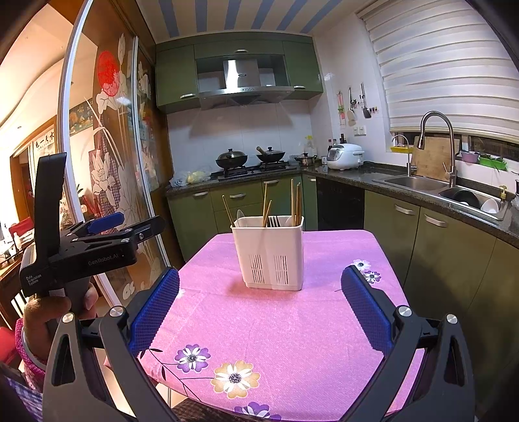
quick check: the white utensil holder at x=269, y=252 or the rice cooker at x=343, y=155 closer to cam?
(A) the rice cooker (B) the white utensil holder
B

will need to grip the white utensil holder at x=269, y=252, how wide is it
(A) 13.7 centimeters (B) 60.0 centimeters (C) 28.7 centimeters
A

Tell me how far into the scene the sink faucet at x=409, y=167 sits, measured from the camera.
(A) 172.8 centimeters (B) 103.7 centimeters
B

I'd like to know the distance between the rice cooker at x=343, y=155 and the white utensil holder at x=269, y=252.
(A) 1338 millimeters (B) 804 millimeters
A

